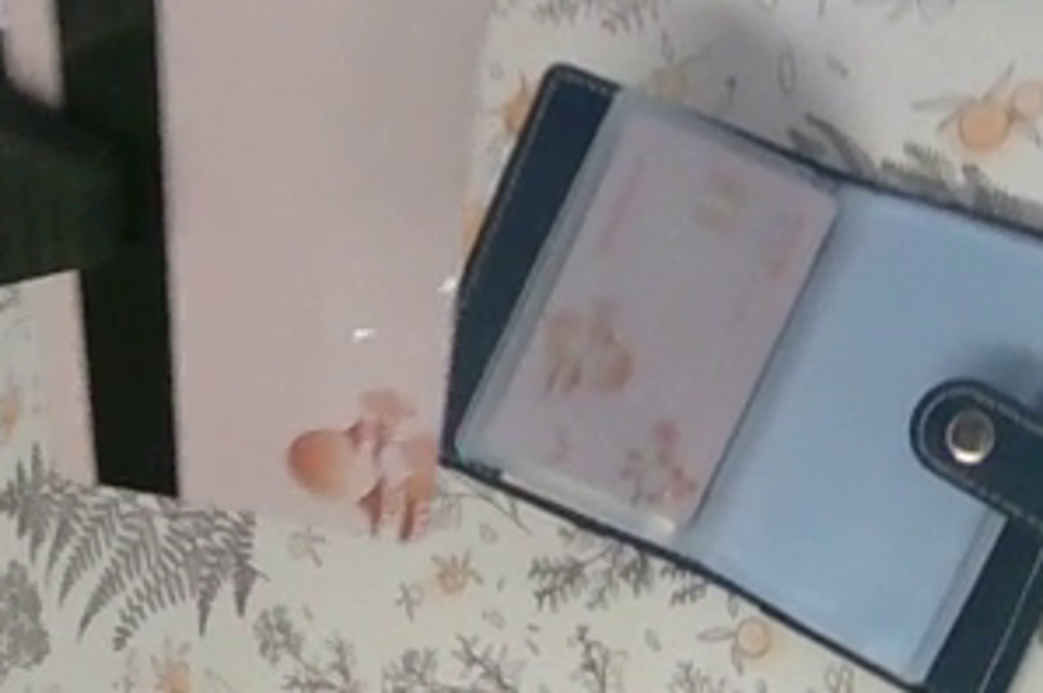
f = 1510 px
**Let me know whether the card at pixel 698,215 exceeds 3.1 inches in width.**
no

**Measure longest side of the card at pixel 698,215. I need it in inches.**
3.7 inches

**What's the range from the camera to the card at pixel 698,215 (inches)?**
13.9 inches

